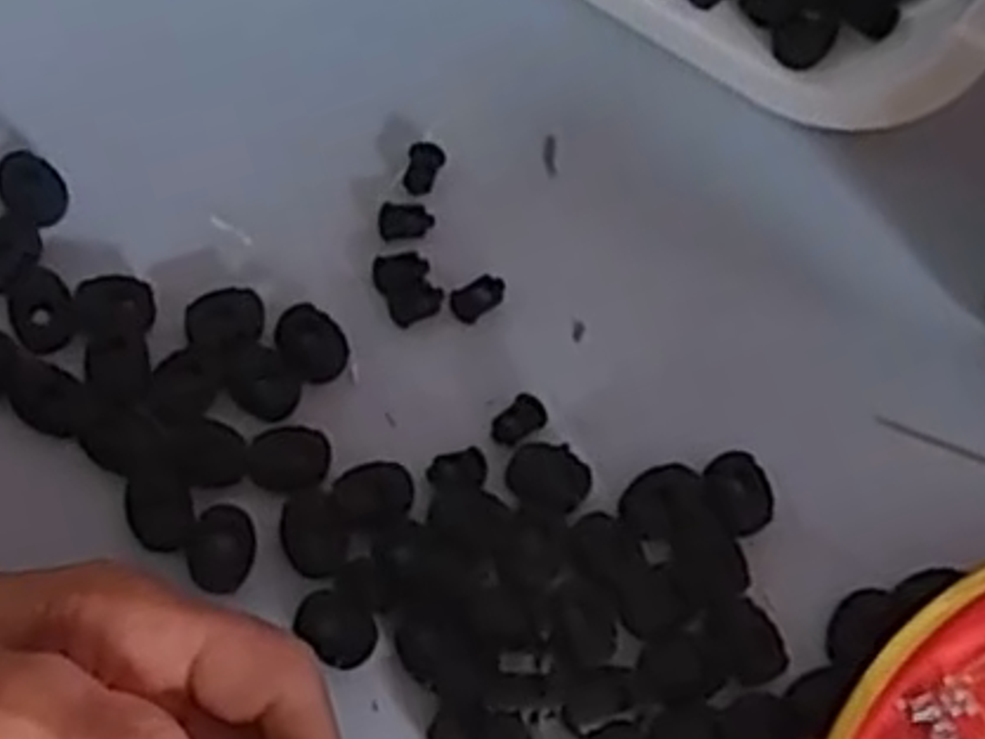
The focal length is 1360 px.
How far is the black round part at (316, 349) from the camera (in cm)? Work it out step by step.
Edges: (283, 311), (340, 377)
Real size: about 2.4 cm
Size in the image = sqrt((340 - 283)^2 + (377 - 311)^2) = 87 px
Distance = focal length * real size / size in the image = 1360 * 2.4 / 87 = 37.5 cm
